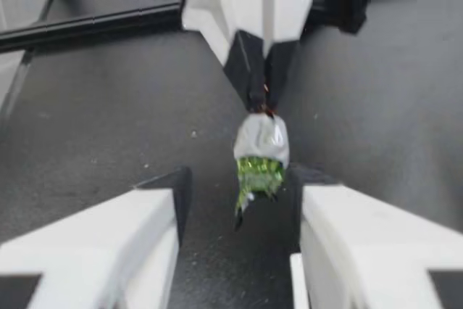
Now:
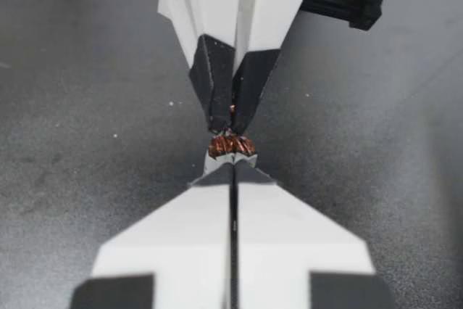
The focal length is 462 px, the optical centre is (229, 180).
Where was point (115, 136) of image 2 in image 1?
[146, 166]
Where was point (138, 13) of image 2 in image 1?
[159, 59]
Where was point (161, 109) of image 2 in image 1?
[185, 140]
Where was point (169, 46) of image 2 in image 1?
[189, 84]
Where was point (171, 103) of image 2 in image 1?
[194, 132]
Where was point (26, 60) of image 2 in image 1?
[63, 108]
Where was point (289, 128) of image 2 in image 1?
[302, 145]
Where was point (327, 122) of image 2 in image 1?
[337, 136]
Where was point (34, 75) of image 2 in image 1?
[71, 120]
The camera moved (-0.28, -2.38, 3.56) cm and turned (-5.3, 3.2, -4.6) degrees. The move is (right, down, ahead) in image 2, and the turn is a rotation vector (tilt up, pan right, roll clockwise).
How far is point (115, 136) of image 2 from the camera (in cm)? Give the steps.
Same point in image 1: (146, 166)
Lens distortion: small
Without the rotation = (146, 166) rotated by (5.3, -3.2, 4.6) degrees = (121, 115)
Shift in y = 115 - 136 = -21 px
Pixels from centre = 115 - 180 = -65 px
Depth = (focal length * move down - pixels from centre * move ahead) / shift = (462 * (-2.38) - (-65) * 3.56) / (-21) = (-1099.56 - (-231.4)) / (-21) = -868.16 / (-21) = 41.3 cm
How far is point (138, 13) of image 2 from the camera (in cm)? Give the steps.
Same point in image 1: (159, 59)
Lens distortion: small
Without the rotation = (159, 59) rotated by (5.3, -3.2, 4.6) degrees = (142, 4)
Shift in y = 4 - 13 = -9 px, too small to triangulate
Depth by eye: about 49.4 cm
